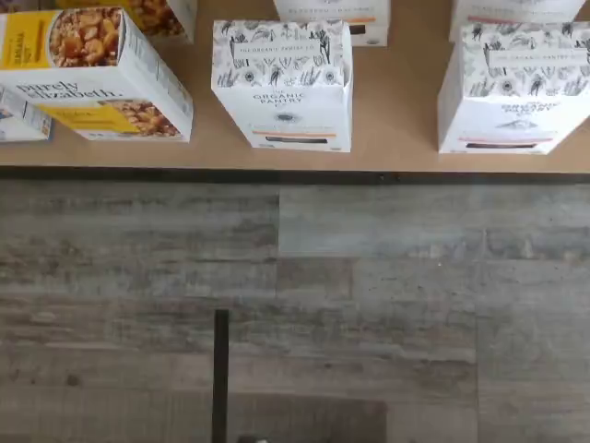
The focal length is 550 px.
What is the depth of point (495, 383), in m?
0.662
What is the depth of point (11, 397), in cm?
73.8
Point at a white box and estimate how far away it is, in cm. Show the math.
Position in the image: (281, 78)
Edge pixels: (211, 86), (351, 86)
Apparent size = 351 - 211 = 140 px
True size ≈ 12.4 cm
Distance = focal length × true size / apparent size = 550 × 12.4 / 140 = 48.7 cm
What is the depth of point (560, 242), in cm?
68.1
